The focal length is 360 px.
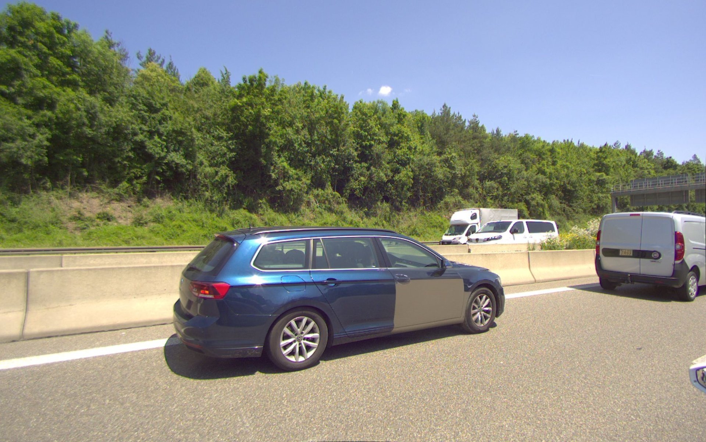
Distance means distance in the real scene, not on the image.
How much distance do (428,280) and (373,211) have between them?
39110 mm

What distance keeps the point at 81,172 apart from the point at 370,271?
3455 centimetres

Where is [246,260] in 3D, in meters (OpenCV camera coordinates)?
(-1.15, 0.37, 3.80)

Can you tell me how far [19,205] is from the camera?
24.8 metres

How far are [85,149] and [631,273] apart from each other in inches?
1517

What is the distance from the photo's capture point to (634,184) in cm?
5586

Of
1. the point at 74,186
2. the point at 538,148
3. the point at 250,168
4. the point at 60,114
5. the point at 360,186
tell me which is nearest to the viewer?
the point at 60,114

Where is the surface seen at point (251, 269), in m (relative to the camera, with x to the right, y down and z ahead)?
(-1.03, 0.43, 3.60)

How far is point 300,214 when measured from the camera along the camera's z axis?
37.2 metres

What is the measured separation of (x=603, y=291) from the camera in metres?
8.39

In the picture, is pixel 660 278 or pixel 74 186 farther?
pixel 74 186

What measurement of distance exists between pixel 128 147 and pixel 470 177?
1764 inches

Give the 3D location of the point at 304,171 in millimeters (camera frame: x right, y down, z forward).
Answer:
(-5990, -5901, 42416)

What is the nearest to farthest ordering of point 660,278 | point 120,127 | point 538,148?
point 660,278 < point 120,127 < point 538,148

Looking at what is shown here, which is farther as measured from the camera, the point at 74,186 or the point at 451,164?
the point at 451,164

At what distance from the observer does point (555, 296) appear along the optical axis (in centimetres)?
772

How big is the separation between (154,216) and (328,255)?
28636mm

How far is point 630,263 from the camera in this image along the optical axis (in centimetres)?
824

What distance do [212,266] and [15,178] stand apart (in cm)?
3349

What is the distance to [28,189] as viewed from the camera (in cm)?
2750

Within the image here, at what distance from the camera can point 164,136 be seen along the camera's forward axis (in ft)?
103

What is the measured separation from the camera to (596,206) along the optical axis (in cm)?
7181
